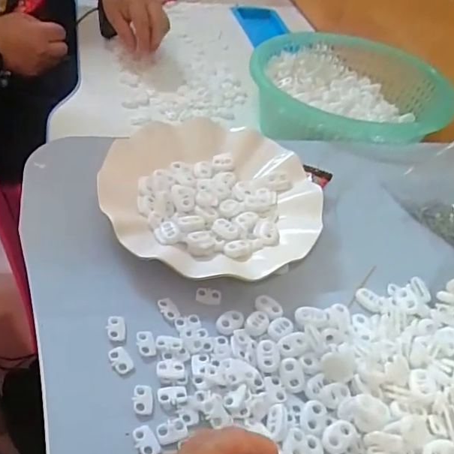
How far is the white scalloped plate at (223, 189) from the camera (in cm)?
40.8
